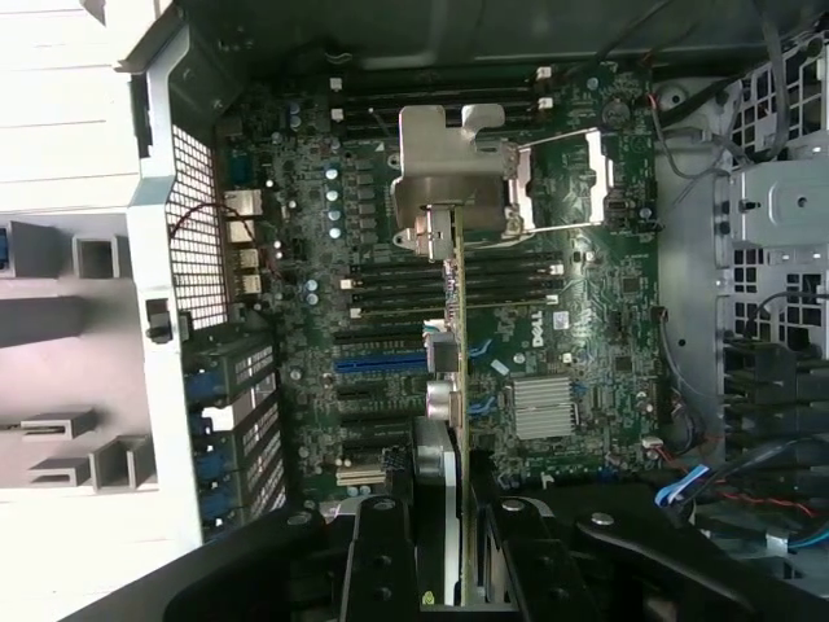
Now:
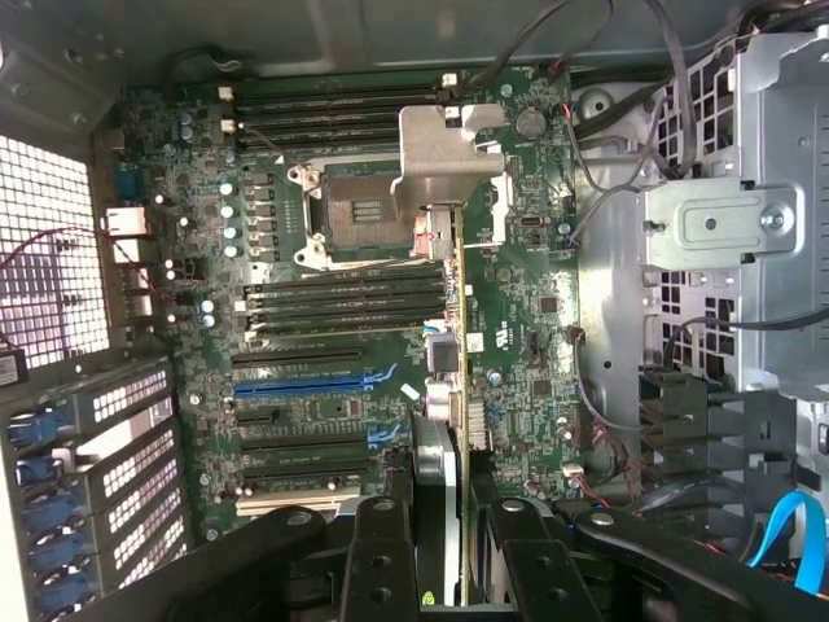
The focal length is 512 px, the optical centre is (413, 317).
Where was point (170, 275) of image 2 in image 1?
[278, 255]
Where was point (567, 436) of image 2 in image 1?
[649, 408]
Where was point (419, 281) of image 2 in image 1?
[510, 262]
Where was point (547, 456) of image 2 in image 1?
[627, 429]
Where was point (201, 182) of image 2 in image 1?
[306, 168]
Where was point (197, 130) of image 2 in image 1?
[303, 119]
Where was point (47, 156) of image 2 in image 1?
[188, 138]
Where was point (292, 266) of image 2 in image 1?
[390, 247]
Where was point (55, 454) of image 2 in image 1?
[205, 413]
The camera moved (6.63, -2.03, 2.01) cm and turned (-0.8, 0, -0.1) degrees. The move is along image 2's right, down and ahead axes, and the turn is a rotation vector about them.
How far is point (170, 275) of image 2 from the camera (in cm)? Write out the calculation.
Same point in image 1: (278, 255)
Lens distortion: small
Without the rotation = (278, 255) rotated by (0.8, 0, 0.1) degrees = (278, 247)
Shift in x = 278 − 170 = 108 px
Pixels from centre = 278 − 413 = -135 px
Depth = (focal length × move right − pixels from centre × move ahead) / shift = (512 × 6.63 − (-135) × 2.01) / 108 = (3394.56 − (-271.35)) / 108 = 3665.91 / 108 = 33.9 cm
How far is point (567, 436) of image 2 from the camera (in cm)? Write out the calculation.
Same point in image 1: (649, 408)
Lens distortion: small
Without the rotation = (649, 408) rotated by (0.8, 0, 0.1) degrees = (648, 401)
Shift in x = 648 − 567 = 81 px
Pixels from centre = 648 − 413 = 235 px
Depth = (focal length × move right − pixels from centre × move ahead) / shift = (512 × 6.63 − 235 × 2.01) / 81 = (3394.56 − 472.35) / 81 = 2922.21 / 81 = 36.1 cm
